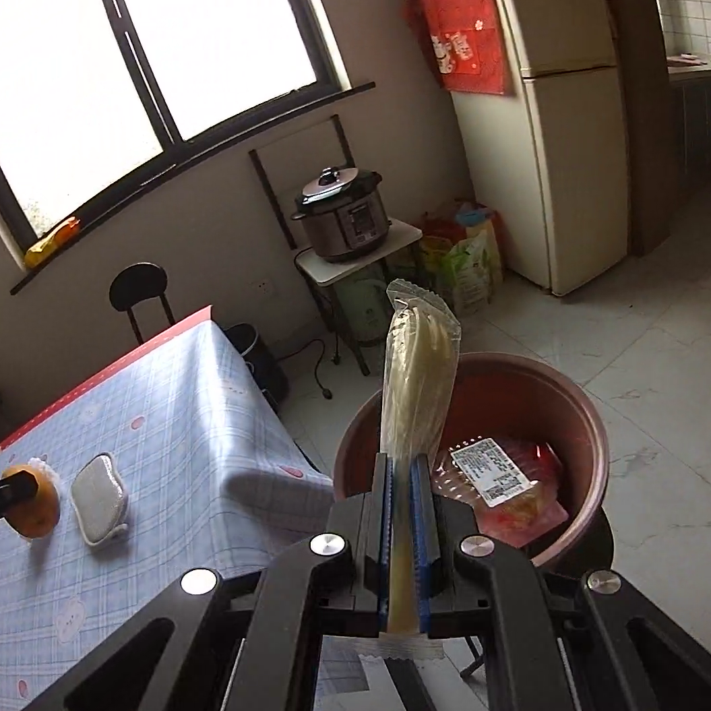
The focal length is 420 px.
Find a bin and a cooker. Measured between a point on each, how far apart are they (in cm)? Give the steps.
Bin: pixel (590, 441), depth: about 34.6 cm
Cooker: pixel (341, 220), depth: about 119.4 cm
Difference across the image: about 59.8 cm
Depth difference = 119.4 - 34.6 = 84.8 cm
Total distance = sqrt(difference across the image^2 + depth difference^2) = sqrt(59.8^2 + 84.8^2) = 103.8 cm
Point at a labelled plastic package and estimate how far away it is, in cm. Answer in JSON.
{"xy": [492, 465], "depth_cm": 39.7}
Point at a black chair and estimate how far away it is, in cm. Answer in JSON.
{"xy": [138, 283], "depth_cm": 102.4}
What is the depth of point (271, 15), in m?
1.16
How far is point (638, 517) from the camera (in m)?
0.86
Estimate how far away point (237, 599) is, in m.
0.07
